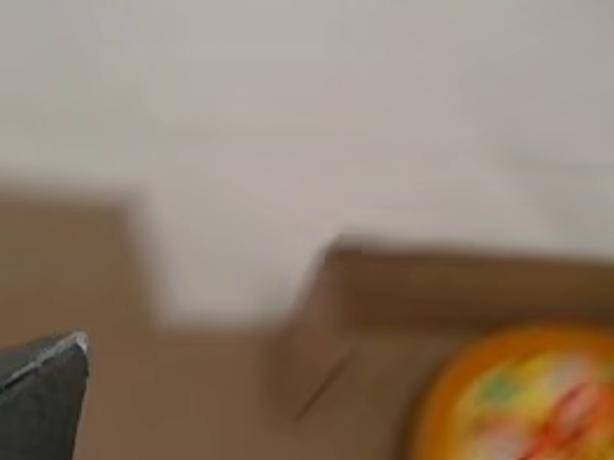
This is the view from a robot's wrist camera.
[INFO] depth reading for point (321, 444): 10.6 inches
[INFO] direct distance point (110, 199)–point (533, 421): 6.2 inches
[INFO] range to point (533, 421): 10.7 inches
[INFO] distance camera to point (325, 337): 10.9 inches
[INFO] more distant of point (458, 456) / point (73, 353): point (458, 456)
